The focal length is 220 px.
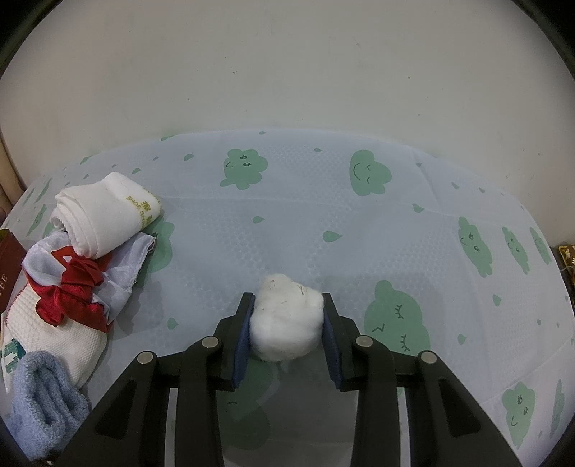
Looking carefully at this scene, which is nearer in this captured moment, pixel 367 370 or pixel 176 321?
pixel 367 370

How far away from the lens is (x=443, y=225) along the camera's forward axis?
0.170m

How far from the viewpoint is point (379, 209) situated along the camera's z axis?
7.02 inches

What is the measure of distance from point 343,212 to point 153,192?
0.184m

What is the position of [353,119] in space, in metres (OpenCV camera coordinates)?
(0.084, -0.154, 0.232)

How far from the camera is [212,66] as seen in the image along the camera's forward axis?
0.630 feet

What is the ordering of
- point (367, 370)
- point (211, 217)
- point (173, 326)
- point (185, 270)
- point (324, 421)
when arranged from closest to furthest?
point (367, 370) < point (324, 421) < point (173, 326) < point (185, 270) < point (211, 217)

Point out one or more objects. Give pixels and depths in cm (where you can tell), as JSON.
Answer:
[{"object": "cotton ball", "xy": [286, 323], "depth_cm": 9.5}, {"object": "red-ribboned bag", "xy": [83, 284]}, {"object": "rolled white towel", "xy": [104, 216], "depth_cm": 11.3}, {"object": "blue cloth", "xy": [40, 395]}]

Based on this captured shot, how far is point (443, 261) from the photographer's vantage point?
146 mm

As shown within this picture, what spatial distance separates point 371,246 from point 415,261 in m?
0.037

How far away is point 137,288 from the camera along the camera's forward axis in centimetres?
13.1

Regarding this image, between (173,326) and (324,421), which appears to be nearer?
(324,421)

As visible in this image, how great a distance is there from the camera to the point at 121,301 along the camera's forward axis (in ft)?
0.344

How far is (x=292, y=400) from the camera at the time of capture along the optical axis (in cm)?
9.8

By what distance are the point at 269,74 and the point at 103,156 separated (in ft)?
1.013

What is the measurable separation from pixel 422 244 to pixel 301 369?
0.435 ft

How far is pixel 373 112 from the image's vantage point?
220 mm

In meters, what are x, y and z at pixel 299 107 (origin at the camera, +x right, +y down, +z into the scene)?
(0.017, -0.165, 0.231)
